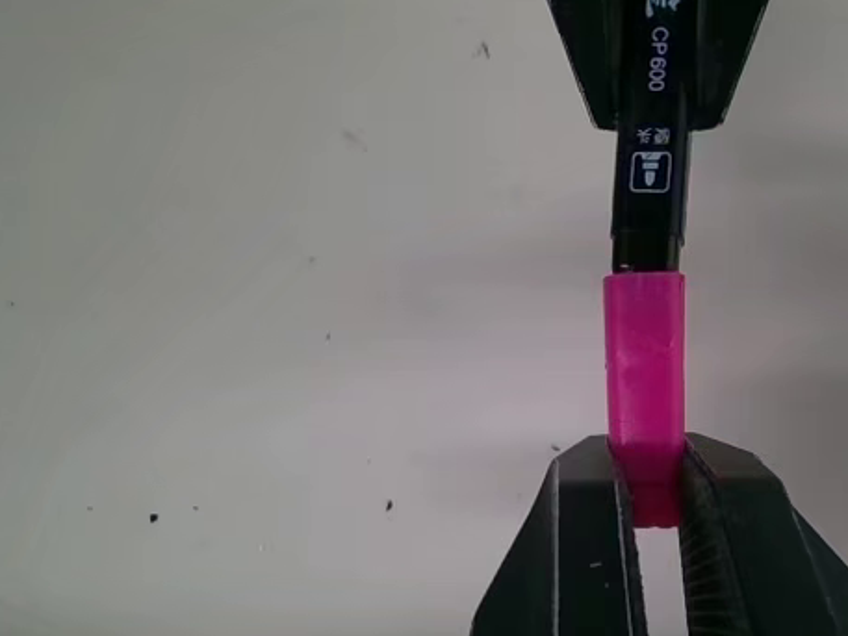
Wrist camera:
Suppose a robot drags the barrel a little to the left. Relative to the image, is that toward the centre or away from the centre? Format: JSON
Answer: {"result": "toward the centre"}
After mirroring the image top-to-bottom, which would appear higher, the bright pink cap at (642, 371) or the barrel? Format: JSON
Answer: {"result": "the bright pink cap"}
